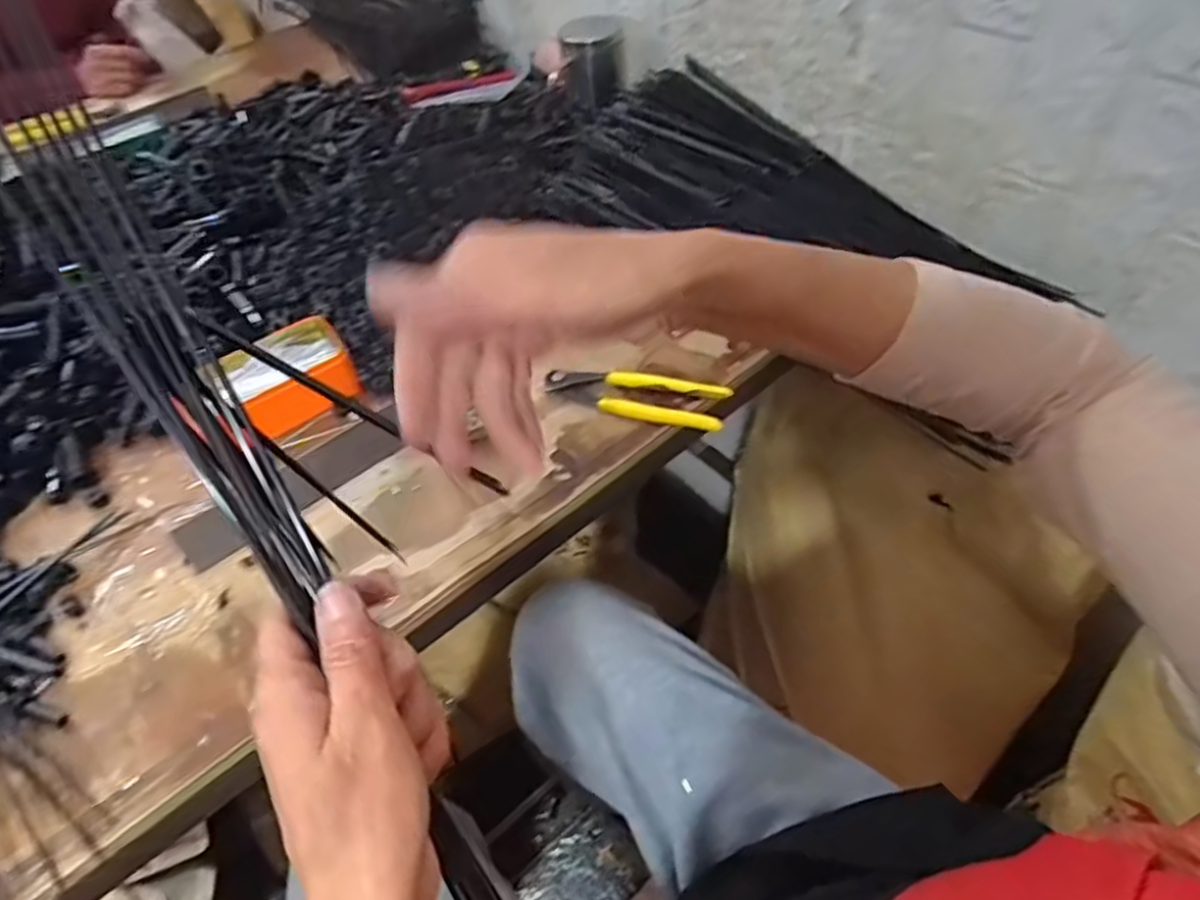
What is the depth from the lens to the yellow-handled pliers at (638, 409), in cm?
61.1
